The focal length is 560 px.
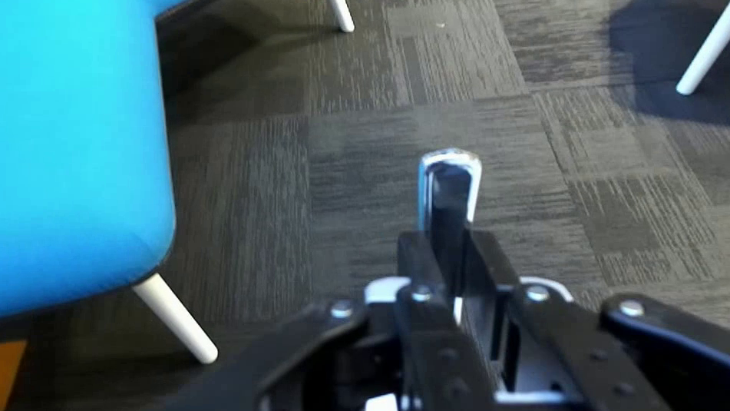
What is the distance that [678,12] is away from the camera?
1.803 meters

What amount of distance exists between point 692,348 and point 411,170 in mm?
1365

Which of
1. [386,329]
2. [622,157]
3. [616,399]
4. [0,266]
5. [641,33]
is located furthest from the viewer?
[641,33]

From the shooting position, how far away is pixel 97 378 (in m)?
1.150

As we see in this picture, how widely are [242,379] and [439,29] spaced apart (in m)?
1.848

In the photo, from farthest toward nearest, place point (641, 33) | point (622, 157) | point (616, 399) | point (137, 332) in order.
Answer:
1. point (641, 33)
2. point (622, 157)
3. point (137, 332)
4. point (616, 399)

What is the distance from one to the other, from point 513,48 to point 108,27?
117.3cm

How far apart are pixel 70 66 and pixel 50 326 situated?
597 millimetres

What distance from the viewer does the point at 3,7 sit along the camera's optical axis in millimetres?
1109

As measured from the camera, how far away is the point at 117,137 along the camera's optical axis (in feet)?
2.904

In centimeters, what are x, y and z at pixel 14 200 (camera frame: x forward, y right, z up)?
(78.8, -50.2, 0.7)

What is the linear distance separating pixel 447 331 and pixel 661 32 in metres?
1.940

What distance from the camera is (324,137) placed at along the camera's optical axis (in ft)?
5.107

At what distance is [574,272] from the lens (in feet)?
4.105

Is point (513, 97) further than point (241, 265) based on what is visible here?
Yes

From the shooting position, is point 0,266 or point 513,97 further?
point 513,97

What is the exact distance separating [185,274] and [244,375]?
1.274 m

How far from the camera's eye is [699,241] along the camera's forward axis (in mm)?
1278

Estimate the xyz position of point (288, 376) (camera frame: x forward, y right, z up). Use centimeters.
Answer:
(9.9, -1.4, -3.0)

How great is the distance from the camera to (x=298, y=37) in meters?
1.846

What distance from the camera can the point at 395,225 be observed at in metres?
1.360

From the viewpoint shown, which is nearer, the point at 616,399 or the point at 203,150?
the point at 616,399

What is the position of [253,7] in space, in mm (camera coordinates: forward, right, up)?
(1964, -391, 695)
